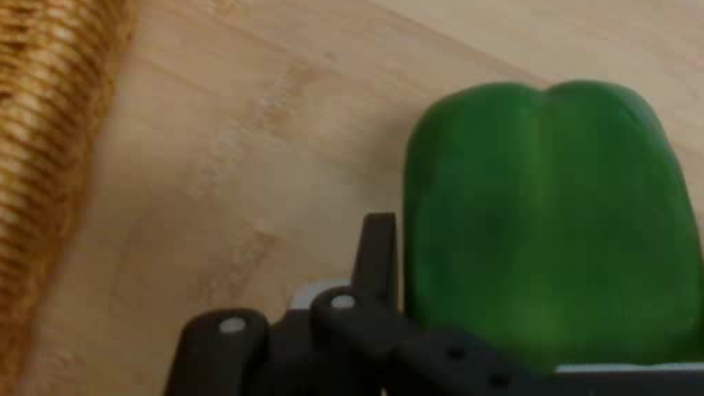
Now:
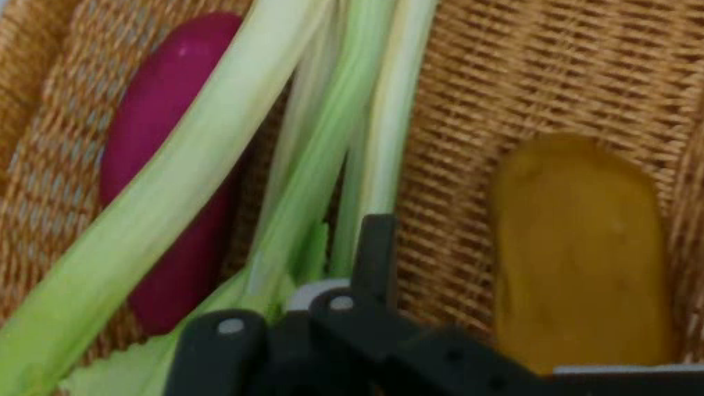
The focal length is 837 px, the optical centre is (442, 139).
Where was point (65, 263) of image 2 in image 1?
out of view
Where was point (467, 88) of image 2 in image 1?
out of view
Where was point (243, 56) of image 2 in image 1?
out of view
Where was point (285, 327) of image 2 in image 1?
on the gripper
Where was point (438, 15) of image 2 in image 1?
out of view
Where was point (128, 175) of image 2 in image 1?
out of view
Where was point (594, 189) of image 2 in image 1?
out of view
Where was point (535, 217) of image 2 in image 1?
out of view
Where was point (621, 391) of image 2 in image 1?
on the gripper
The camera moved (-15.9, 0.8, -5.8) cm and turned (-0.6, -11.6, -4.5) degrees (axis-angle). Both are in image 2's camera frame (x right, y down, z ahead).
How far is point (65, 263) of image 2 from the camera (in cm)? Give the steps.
Match in image 1: out of view, so can't triangulate
Estimated depth ≈ 23.1 cm
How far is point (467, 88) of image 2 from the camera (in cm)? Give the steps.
Match in image 1: out of view, so can't triangulate
Estimated depth ≈ 31.3 cm
